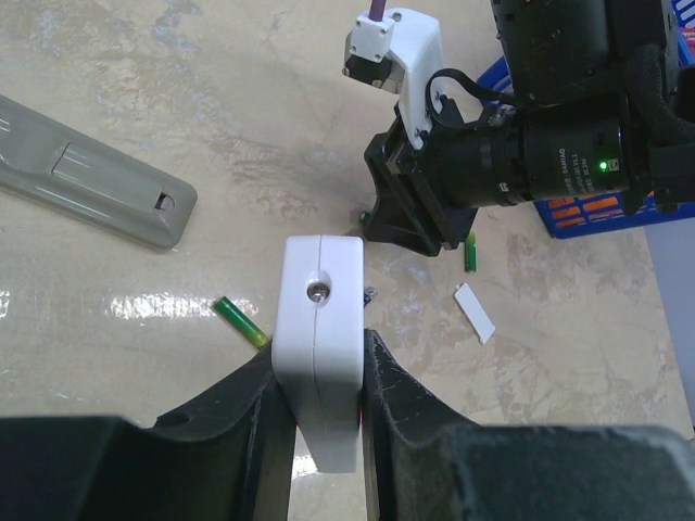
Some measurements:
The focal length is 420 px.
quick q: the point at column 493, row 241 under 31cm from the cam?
no

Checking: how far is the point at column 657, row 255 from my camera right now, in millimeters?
719mm

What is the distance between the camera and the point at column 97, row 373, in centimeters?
24.5cm

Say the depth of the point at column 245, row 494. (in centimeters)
6.6cm

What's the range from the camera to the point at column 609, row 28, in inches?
7.4in

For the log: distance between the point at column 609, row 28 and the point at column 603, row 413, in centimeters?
48.6cm

